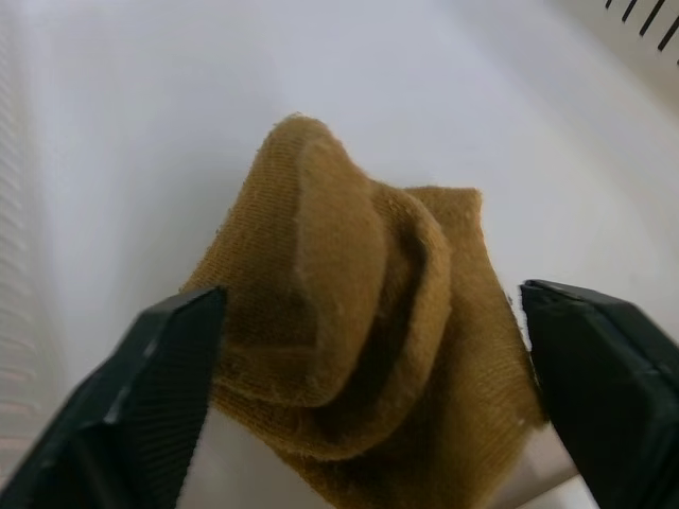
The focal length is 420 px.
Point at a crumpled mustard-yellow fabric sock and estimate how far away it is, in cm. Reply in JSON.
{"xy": [355, 349], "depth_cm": 8.2}
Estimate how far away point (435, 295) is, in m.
0.086
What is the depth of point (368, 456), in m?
0.087
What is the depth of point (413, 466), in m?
0.083
